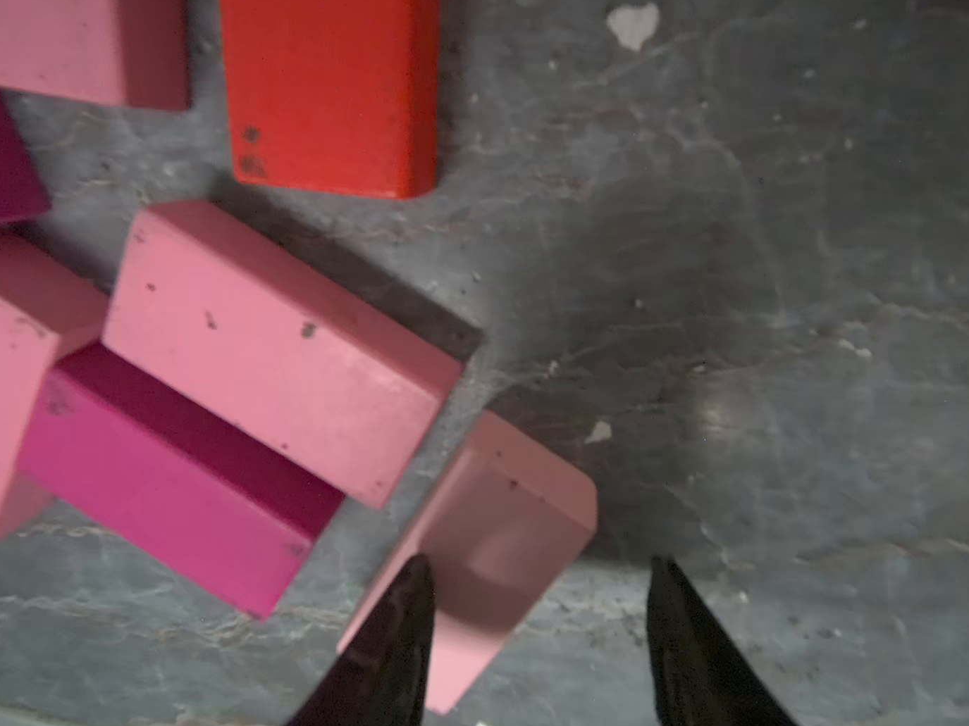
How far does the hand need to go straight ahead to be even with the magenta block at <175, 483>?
1.1 centimetres
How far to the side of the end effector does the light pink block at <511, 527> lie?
left by 0.8 centimetres
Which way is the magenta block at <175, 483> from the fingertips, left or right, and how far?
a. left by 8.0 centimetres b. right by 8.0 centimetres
a
